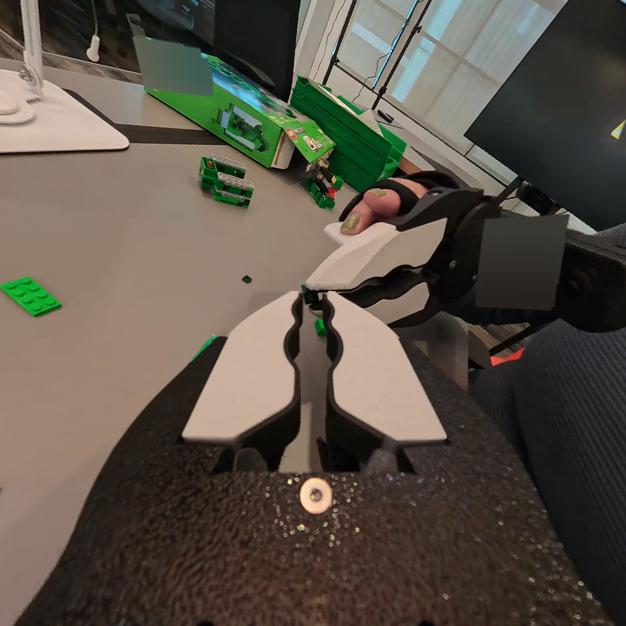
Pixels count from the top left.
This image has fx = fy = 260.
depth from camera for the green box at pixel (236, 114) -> I'd estimate 46.7 cm.
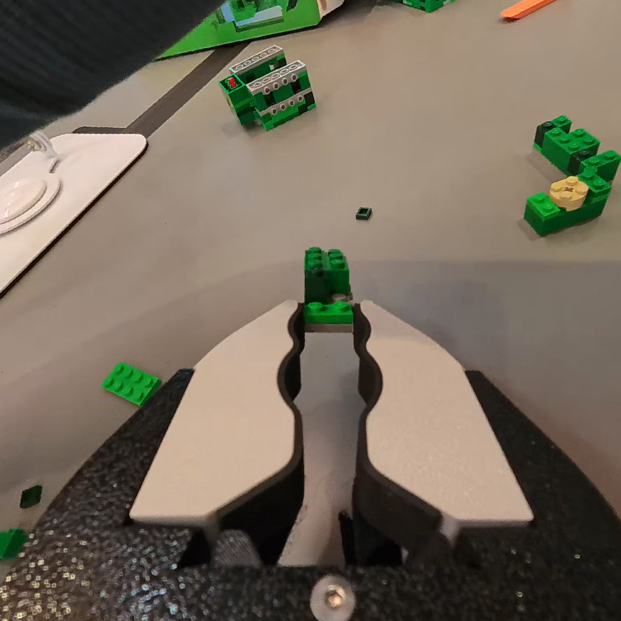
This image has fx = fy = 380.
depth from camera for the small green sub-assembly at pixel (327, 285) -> I'd estimate 13.1 cm.
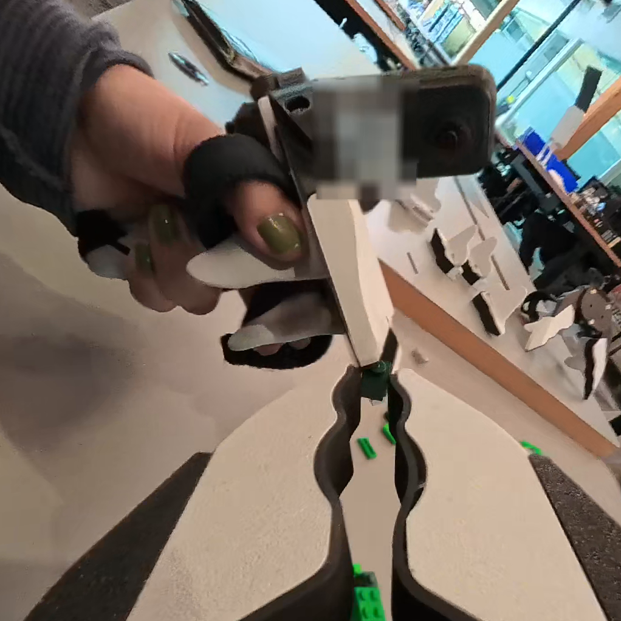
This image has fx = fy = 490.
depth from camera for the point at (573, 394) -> I'd estimate 65.5 cm.
